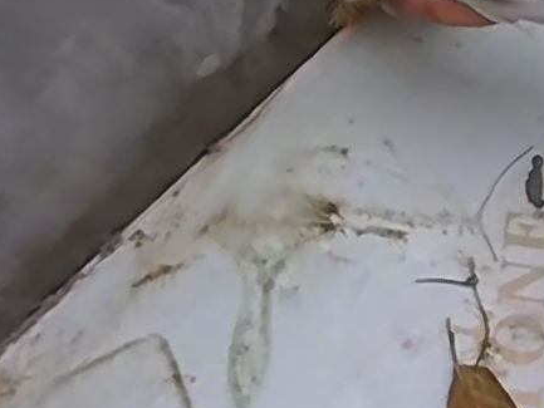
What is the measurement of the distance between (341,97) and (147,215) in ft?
0.569

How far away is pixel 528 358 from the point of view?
492 millimetres

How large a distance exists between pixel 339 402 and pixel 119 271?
0.191 m

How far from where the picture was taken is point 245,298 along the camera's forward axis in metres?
0.561

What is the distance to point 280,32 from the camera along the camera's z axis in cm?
60.2

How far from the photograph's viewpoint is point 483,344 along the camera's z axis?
1.651ft

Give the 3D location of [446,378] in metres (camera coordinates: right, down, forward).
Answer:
(0.115, 0.116, 0.495)

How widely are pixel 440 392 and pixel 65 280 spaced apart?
285 mm

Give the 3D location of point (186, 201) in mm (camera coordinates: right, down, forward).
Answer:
(-60, -2, 606)

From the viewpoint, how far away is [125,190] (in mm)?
582

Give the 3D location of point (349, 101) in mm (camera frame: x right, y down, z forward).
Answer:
(64, -82, 617)

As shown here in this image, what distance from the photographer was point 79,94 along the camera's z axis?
1.654ft

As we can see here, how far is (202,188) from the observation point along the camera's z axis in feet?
1.997

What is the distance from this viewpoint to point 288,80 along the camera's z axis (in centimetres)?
63.9

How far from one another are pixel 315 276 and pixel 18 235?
19.2 centimetres

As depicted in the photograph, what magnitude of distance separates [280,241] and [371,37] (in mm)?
194

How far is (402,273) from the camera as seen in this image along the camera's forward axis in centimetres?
54.0

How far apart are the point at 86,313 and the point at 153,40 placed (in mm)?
200
